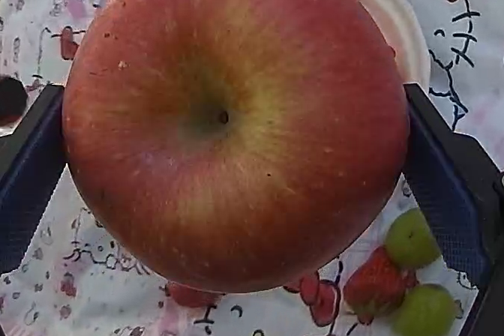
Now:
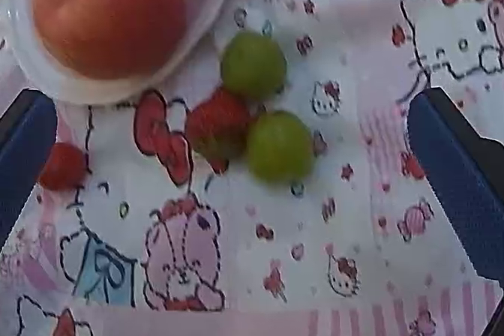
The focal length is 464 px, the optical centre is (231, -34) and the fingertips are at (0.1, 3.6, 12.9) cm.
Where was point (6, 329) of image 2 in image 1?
out of view
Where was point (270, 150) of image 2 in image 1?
[422, 318]
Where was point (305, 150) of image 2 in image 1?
[449, 318]
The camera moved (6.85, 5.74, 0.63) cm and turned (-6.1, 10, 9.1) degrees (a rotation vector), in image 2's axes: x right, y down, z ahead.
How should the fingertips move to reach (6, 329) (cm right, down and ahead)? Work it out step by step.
Match in image 1: out of view, so can't triangulate
Depth ≈ 20.1 cm
Right of the camera ≈ -14.4 cm
Down from the camera ≈ 23.3 cm
Offset = (right, down, depth) − fingertips = (-14.4, 23.3, 20.1) − (0.1, 3.6, 12.9) = (-14.5, 19.7, 7.2) cm
Between the fingers? no
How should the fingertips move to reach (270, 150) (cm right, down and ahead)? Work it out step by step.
Match in image 1: (422, 318)
Lens distortion: too large to triangulate
Depth ≈ 18.3 cm
Right of the camera ≈ 1.6 cm
Down from the camera ≈ 7.7 cm
Offset = (right, down, depth) − fingertips = (1.6, 7.7, 18.3) − (0.1, 3.6, 12.9) = (1.5, 4.1, 5.4) cm
Between the fingers? no
